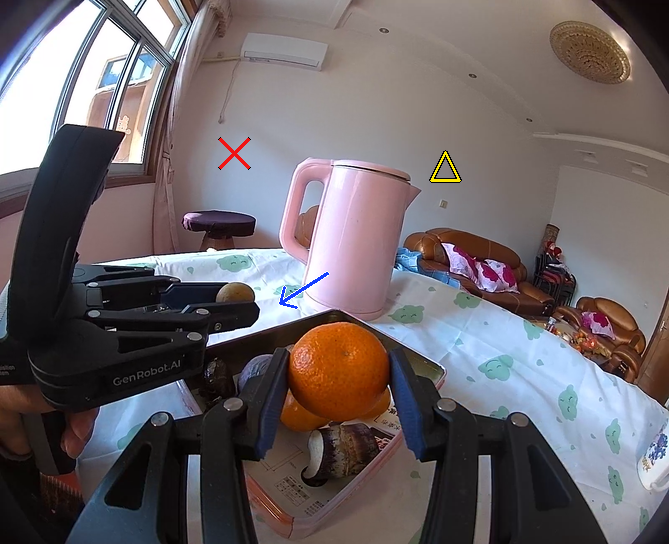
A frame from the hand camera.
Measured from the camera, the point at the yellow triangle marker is 251cm away.
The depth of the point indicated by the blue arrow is 38cm.
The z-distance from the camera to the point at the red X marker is 199cm.
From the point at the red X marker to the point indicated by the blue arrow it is 222cm.
